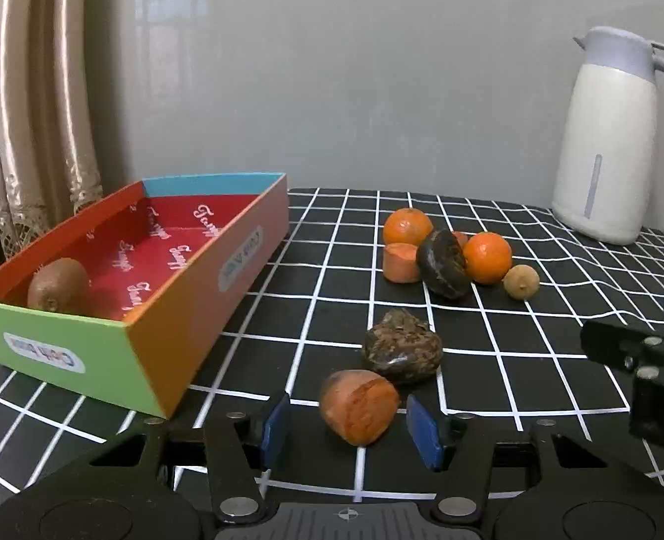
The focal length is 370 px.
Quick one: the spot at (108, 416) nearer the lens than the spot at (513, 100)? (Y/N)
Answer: Y
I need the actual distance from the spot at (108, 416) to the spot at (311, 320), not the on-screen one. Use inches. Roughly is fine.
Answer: 5
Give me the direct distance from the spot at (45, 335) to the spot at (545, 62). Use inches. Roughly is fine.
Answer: 23
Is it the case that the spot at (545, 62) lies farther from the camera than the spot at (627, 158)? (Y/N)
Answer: Y
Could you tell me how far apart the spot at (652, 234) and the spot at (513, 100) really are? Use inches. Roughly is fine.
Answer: 11
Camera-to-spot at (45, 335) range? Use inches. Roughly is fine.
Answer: 5
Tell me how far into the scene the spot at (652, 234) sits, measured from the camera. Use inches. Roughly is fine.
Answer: 16
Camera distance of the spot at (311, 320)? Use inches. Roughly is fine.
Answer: 9
